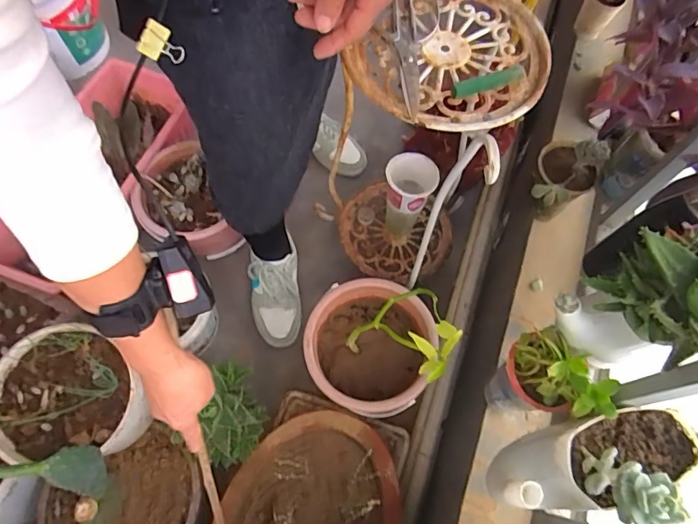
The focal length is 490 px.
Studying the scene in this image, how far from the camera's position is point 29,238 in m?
0.348

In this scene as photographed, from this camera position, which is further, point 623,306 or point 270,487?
point 270,487

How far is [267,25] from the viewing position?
0.534 meters

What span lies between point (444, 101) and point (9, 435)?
0.695m

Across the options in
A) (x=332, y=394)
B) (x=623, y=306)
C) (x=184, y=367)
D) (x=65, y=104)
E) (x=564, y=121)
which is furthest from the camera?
(x=564, y=121)

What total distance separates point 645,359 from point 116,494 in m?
0.794

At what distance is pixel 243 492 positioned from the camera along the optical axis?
2.500 feet

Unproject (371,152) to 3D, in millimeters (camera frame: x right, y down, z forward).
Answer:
(51, -252, 1116)

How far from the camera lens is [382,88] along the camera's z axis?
51.3 cm

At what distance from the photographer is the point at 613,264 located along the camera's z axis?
1.830 ft

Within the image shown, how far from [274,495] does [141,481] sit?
210 millimetres

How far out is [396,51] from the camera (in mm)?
520

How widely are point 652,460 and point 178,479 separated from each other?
65.7 cm

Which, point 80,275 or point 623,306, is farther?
point 623,306

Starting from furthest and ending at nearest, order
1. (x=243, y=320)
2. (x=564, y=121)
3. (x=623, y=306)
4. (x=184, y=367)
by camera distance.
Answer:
(x=243, y=320) > (x=564, y=121) > (x=184, y=367) > (x=623, y=306)

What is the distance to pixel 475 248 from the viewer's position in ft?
3.325

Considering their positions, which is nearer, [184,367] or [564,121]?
[184,367]

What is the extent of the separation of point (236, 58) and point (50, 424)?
534 mm

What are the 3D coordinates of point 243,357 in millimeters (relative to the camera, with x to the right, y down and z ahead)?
(-207, 188, 959)

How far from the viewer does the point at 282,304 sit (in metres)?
0.945

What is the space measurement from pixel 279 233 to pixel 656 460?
0.694 meters

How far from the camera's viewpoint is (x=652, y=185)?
550 millimetres

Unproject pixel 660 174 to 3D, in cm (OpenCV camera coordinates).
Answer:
(34.9, -9.8, 53.5)
